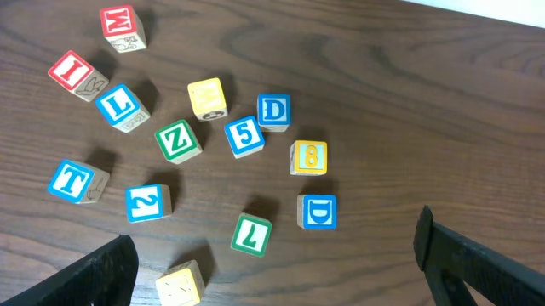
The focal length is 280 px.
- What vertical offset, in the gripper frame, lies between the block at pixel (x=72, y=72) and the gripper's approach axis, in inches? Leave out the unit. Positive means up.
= +1.3
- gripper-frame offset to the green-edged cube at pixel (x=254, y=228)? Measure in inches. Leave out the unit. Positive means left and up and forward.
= +0.6, -3.6, +4.8
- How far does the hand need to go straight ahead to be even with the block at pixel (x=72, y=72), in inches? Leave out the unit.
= 7.2
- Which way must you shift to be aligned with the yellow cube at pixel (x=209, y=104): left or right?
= left
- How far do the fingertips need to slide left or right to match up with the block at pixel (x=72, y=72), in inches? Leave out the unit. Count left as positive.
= +7.1
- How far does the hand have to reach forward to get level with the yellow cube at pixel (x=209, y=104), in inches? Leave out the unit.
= 7.1
